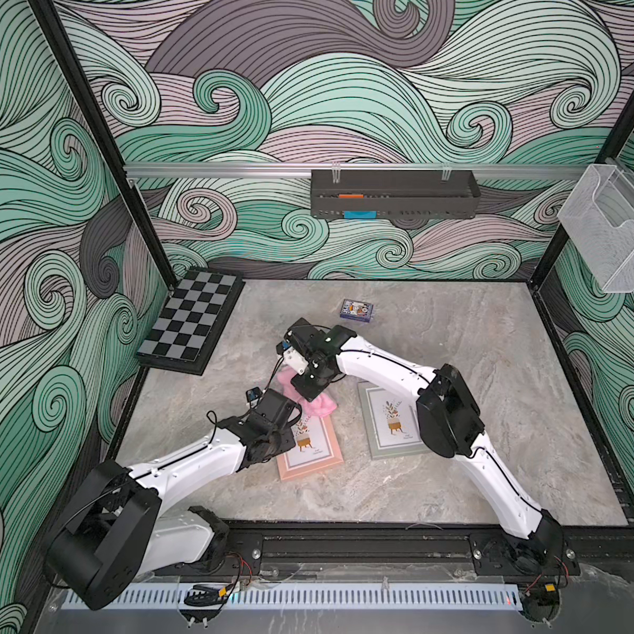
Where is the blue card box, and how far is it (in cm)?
(351, 310), 113.9 cm
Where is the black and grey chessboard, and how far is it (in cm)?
(183, 338), 104.6 cm
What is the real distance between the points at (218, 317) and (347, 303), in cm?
37.7
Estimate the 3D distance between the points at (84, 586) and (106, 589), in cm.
2.2
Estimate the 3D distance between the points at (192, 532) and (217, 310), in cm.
63.0
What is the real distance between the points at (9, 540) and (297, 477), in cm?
51.0
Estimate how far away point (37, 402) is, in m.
0.72
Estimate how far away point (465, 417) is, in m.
0.62
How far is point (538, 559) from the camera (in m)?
0.64
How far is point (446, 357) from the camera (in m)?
1.05
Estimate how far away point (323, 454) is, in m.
0.87
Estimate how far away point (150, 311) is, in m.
1.15
